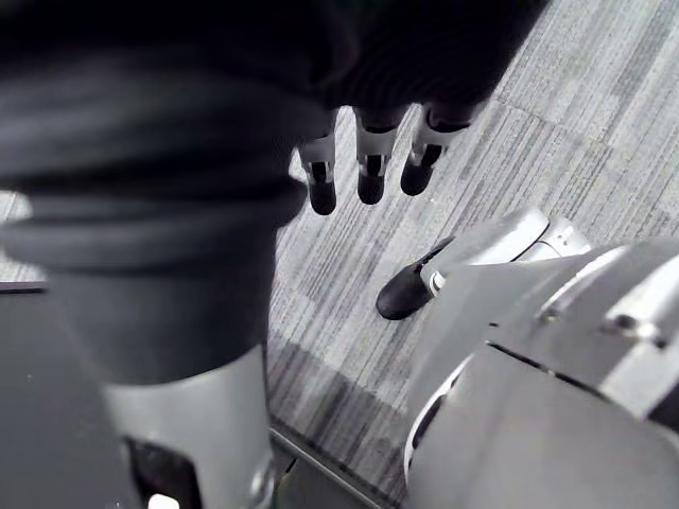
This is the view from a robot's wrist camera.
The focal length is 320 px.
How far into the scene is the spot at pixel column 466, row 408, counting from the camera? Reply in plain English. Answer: From the lens, the spot at pixel column 466, row 408 is about 74 millimeters away.
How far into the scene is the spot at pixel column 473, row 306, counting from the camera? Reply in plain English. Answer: From the lens, the spot at pixel column 473, row 306 is about 124 millimeters away.
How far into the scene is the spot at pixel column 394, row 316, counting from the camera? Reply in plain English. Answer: From the lens, the spot at pixel column 394, row 316 is about 566 millimeters away.
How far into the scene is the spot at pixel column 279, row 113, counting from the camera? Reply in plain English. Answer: From the lens, the spot at pixel column 279, row 113 is about 53 millimeters away.
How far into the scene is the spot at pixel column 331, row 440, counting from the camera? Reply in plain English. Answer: From the lens, the spot at pixel column 331, row 440 is about 592 millimeters away.
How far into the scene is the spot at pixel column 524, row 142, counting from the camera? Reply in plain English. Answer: From the lens, the spot at pixel column 524, row 142 is about 540 millimeters away.
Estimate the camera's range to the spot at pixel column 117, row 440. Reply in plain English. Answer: The spot at pixel column 117, row 440 has a depth from the camera of 258 millimeters.
